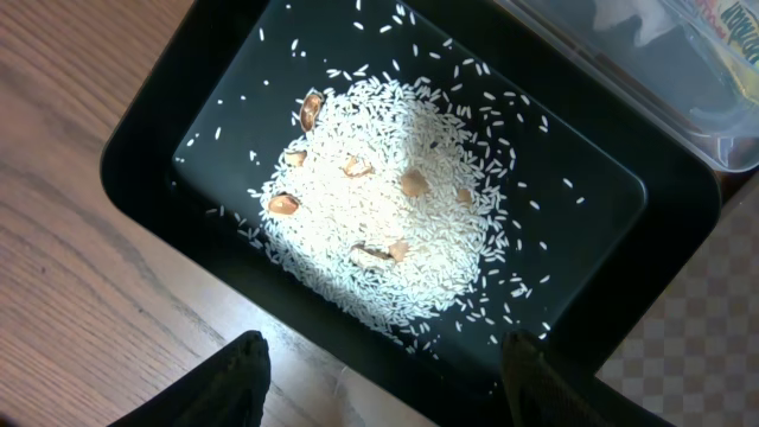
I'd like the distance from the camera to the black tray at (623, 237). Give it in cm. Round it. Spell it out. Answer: Twenty-three centimetres.
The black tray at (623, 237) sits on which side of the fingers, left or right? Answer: Right.
